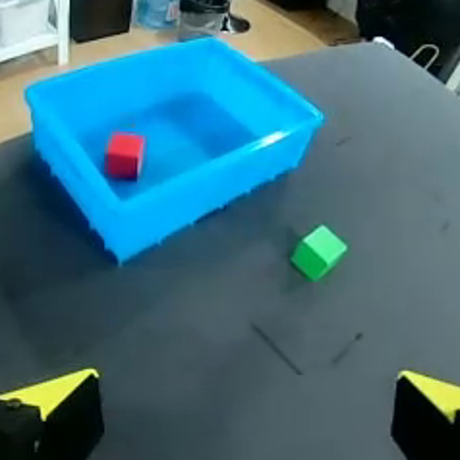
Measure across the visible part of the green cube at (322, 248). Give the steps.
Physical size ≈ 4.0 cm
Edges: (301, 270), (335, 236)
Size in pixels = √((335 − 301)² + (270 − 236)²) = 48 px
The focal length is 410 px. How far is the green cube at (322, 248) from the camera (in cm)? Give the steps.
Distance = focal length × physical size ÷ size in pixels = 410 × 4.0 ÷ 48 = 34.2 cm
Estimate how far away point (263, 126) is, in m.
0.423
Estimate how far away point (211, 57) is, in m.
0.428
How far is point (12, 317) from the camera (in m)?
0.252
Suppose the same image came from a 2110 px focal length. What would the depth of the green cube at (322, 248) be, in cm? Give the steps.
Distance = focal length × physical size ÷ size in pixels = 2110 × 4.0 ÷ 48 = 175.8 cm
